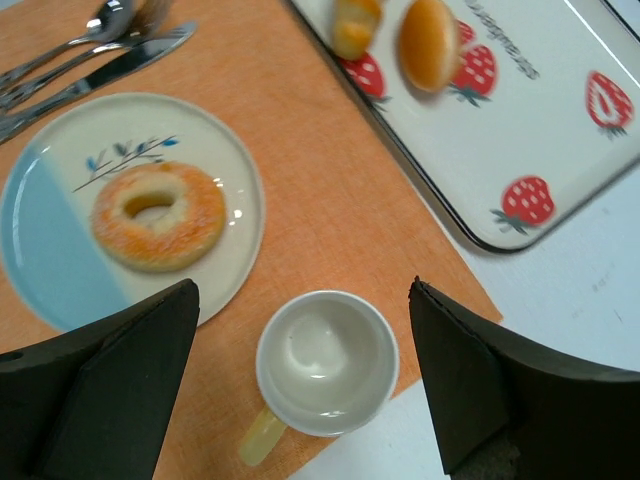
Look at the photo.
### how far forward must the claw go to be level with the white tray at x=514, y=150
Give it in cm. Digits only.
22

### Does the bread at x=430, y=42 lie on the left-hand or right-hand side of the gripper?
right

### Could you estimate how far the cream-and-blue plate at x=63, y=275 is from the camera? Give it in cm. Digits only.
31

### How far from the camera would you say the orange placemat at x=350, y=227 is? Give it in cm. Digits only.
33

